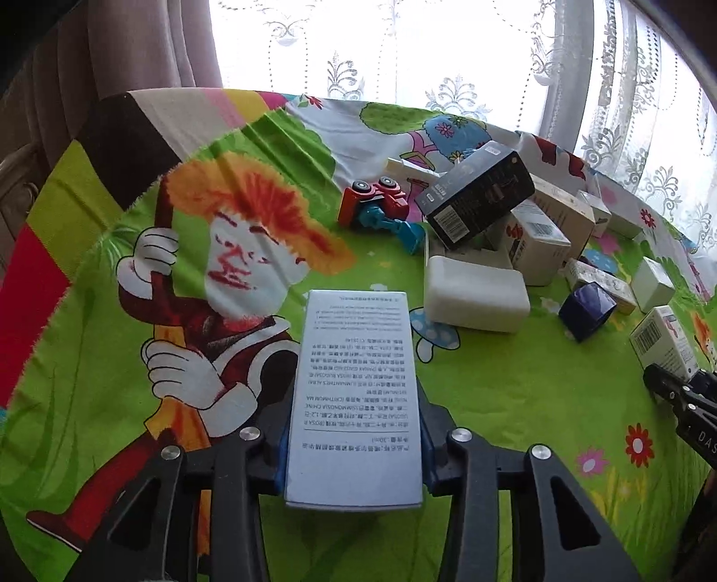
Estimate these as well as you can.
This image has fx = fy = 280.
The depth of point (367, 228) exceeds that of point (374, 461) by 141 mm.
Depth-wise, of point (509, 442) and point (315, 504), the nearer is point (315, 504).
In the real scene, point (367, 228) and point (374, 461) are separated by 176 mm, point to point.
